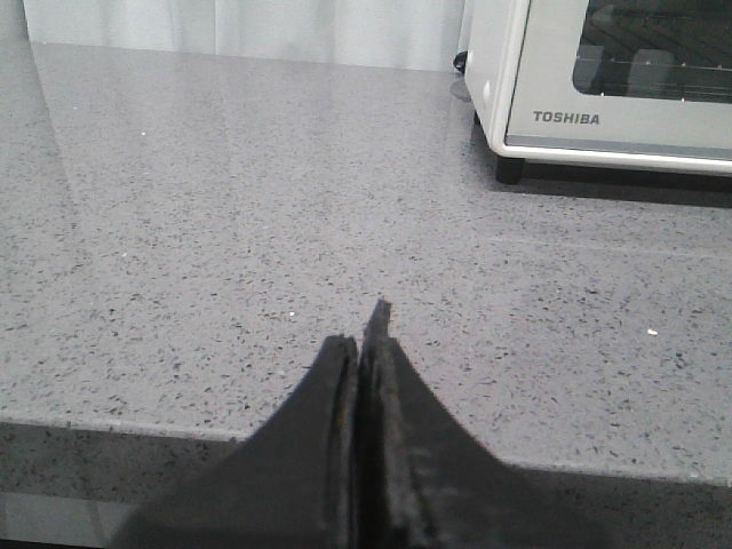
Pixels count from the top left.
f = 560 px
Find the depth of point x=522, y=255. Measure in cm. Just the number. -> 30.5
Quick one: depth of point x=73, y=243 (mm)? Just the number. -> 294
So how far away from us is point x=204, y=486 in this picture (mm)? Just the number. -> 63
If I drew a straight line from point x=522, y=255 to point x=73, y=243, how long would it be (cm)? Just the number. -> 23.7
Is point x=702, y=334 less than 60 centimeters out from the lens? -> yes
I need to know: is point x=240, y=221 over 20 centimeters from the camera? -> yes
